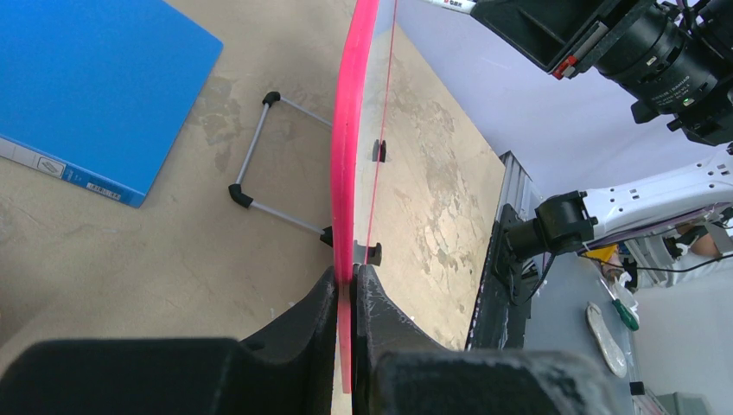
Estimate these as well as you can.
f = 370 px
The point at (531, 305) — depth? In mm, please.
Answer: Roughly 658 millimeters.
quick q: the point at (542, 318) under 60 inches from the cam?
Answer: Yes.
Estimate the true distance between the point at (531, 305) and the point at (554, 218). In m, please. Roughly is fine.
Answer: Roughly 0.17 meters.
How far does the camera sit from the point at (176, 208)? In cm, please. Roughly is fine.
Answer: Roughly 30 centimeters.
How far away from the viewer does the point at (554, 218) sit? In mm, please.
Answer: Roughly 591 millimeters.
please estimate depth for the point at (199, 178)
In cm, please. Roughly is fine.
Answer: Roughly 32 centimeters.
